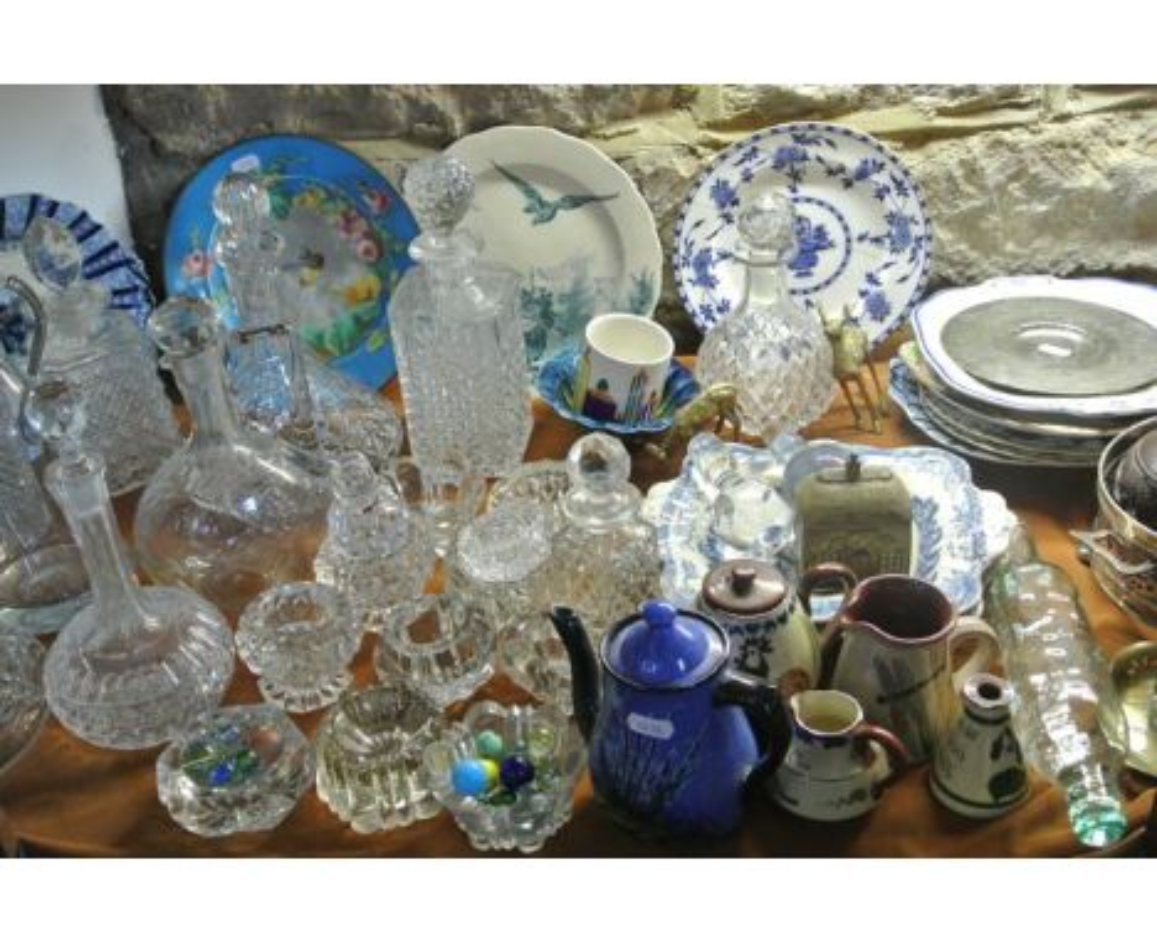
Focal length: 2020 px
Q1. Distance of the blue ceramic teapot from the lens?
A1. 1.29 m

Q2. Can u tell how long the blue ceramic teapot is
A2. 0.18 m

